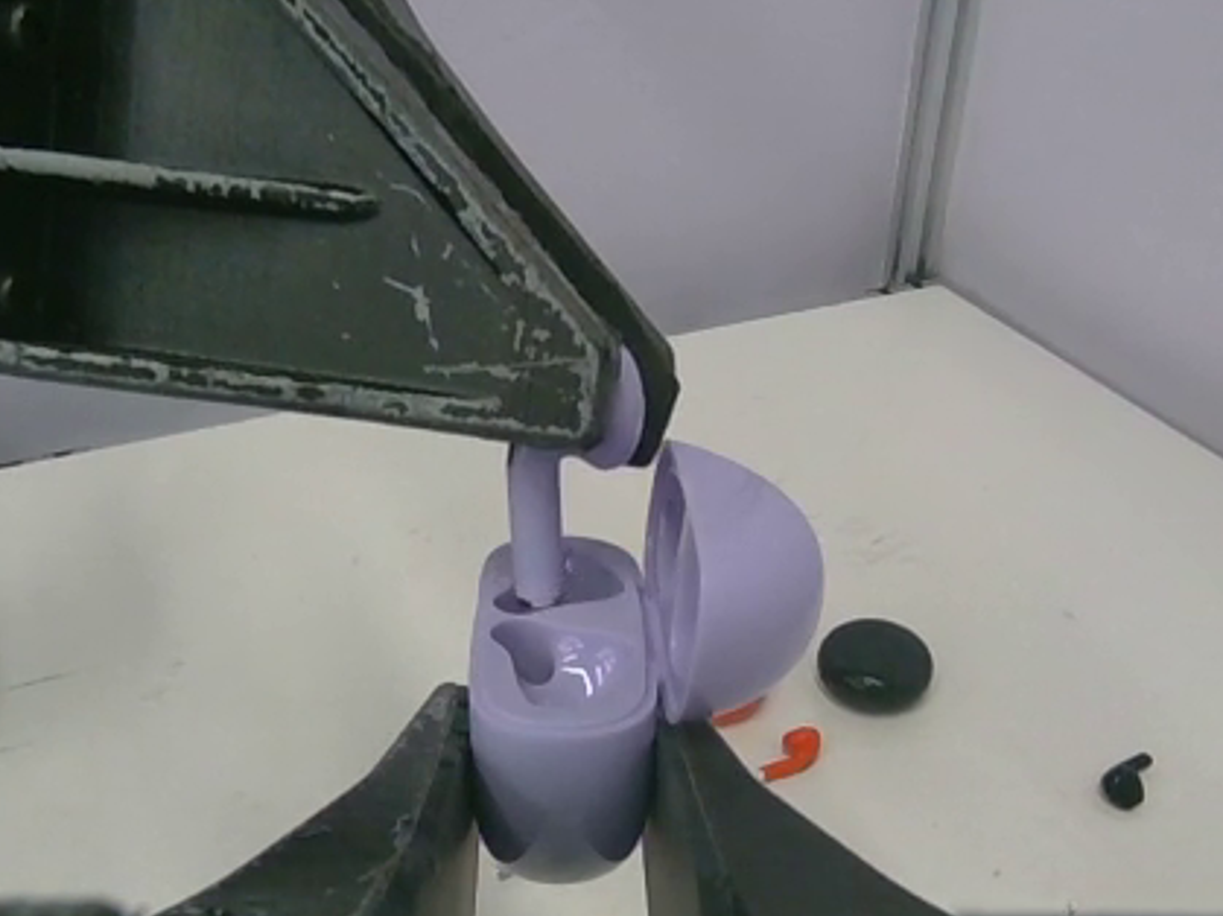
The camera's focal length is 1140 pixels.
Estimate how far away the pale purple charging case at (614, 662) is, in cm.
12.7
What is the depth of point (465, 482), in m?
0.640
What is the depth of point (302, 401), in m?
0.129
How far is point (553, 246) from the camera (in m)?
0.140
